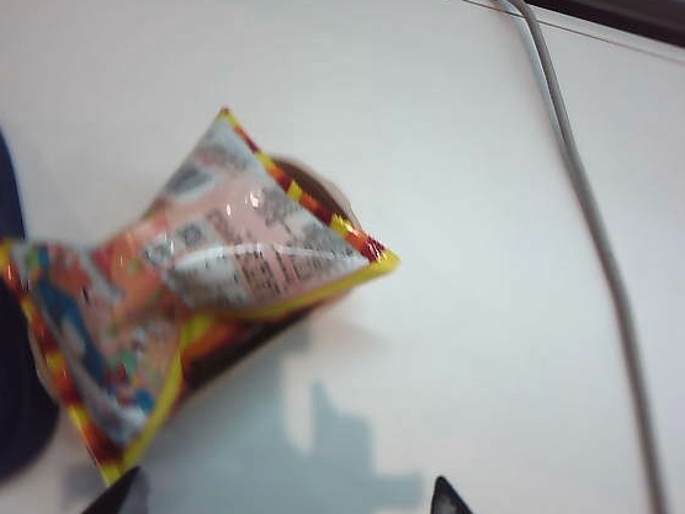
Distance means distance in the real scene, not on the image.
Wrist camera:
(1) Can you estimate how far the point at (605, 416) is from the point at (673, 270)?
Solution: 111 millimeters
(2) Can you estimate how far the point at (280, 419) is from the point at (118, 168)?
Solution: 212 millimeters
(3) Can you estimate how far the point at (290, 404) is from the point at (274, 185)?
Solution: 136 millimeters
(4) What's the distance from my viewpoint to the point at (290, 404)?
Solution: 338 millimeters
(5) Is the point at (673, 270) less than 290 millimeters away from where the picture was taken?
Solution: No
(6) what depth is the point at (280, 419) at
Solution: 334 millimeters
